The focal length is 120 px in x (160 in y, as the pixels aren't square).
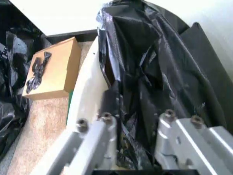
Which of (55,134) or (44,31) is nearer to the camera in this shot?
(55,134)

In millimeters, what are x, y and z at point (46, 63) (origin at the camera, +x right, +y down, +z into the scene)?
(-336, -86, 588)

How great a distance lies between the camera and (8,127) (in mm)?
576

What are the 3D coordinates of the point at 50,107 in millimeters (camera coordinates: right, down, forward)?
(-305, 68, 567)

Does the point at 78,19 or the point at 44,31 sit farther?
the point at 44,31

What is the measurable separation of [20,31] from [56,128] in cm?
44.8

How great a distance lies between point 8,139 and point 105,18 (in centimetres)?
72.9

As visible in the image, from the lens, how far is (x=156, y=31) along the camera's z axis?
12.9 cm

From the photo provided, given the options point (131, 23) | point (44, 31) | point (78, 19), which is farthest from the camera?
point (44, 31)

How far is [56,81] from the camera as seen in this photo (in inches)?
20.54

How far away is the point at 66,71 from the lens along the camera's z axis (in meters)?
0.513

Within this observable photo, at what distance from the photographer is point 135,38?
12.7cm

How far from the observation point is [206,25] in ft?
1.090

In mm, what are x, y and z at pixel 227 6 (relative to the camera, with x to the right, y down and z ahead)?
(258, -141, 286)

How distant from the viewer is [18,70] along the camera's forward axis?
0.685 meters

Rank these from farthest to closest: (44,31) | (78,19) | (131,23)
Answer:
(44,31) → (78,19) → (131,23)

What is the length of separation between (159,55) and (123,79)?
43 mm

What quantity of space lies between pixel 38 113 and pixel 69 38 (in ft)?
1.021

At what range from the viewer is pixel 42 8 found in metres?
0.515

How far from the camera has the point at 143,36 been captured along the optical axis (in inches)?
5.03

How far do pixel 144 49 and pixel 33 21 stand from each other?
0.698m

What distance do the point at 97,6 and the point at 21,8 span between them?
1.351 feet

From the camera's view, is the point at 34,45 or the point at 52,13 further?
the point at 34,45
